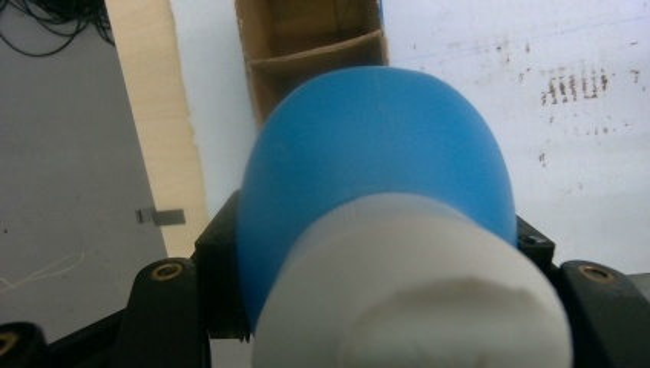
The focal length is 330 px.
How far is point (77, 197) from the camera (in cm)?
116.0
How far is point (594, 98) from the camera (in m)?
0.378
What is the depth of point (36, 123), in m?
1.126
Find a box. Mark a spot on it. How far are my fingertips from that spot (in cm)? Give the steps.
Where the fingertips would meet: at (353, 206), depth ~ 11.4 cm
Box: at (307, 37), depth ~ 38.1 cm
Ahead = object depth - fingertip depth = 38.1 - 11.4 = 26.7 cm
Right of the fingertips ~ -3.0 cm
Down from the fingertips ~ -17.6 cm
Total distance = sqrt(ahead**2 + right**2 + down**2) = sqrt(26.7**2 + (-3.0)**2 + (-17.6)**2) = 32.1 cm
